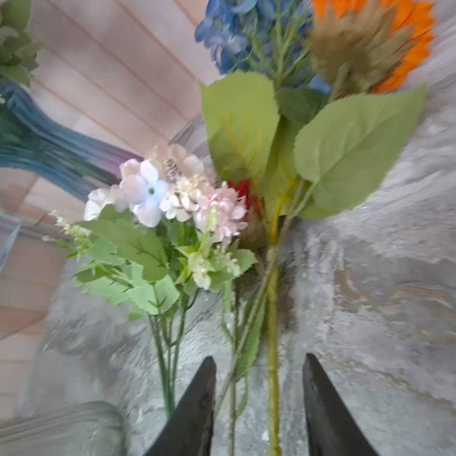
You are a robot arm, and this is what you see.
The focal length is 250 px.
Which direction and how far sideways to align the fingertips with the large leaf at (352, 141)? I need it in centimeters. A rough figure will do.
right 6
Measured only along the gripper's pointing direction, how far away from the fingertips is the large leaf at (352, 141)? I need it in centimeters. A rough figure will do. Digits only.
12
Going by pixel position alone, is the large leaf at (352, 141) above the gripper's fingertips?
yes
